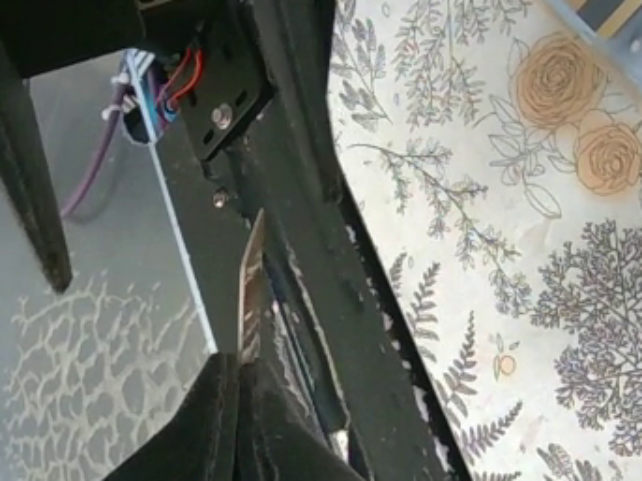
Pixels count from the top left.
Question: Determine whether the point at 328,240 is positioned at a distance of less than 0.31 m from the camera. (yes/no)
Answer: no

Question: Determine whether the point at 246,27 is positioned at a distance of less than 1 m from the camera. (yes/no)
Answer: yes

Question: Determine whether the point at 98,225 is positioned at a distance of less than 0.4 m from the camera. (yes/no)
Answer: no

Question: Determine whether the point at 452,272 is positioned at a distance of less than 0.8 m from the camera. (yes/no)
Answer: yes

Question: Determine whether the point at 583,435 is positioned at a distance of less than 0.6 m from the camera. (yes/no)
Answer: yes

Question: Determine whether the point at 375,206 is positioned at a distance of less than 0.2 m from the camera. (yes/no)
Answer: no

